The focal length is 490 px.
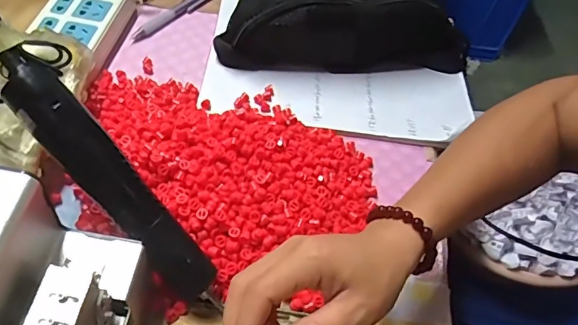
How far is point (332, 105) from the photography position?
53.7cm

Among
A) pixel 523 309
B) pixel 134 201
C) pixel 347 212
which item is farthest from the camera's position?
pixel 523 309

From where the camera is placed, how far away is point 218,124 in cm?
46.5

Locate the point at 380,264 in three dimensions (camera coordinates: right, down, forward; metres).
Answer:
(0.055, 0.061, 0.301)

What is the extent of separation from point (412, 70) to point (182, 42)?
10.93 inches

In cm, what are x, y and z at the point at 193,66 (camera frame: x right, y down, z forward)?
(-10.9, -11.0, 55.6)

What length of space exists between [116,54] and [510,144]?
42.8 centimetres

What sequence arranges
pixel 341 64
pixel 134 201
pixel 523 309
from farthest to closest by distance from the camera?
1. pixel 523 309
2. pixel 341 64
3. pixel 134 201

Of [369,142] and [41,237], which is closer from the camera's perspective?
[41,237]

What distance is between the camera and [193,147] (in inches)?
17.27

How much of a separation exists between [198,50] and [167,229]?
0.28 metres

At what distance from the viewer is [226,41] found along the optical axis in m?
0.54

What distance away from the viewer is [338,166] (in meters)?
0.47

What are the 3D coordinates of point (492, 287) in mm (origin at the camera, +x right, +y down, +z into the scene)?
(376, 229, 935)

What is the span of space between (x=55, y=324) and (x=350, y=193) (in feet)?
0.88

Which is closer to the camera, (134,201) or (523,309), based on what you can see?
(134,201)

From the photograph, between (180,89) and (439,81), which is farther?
(439,81)

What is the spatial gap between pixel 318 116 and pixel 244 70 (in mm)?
103

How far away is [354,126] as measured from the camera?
1.716ft

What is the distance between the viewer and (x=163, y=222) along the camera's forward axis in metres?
0.35

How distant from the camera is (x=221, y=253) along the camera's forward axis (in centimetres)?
40.2

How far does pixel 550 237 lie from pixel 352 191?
0.51 meters

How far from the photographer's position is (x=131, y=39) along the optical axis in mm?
572
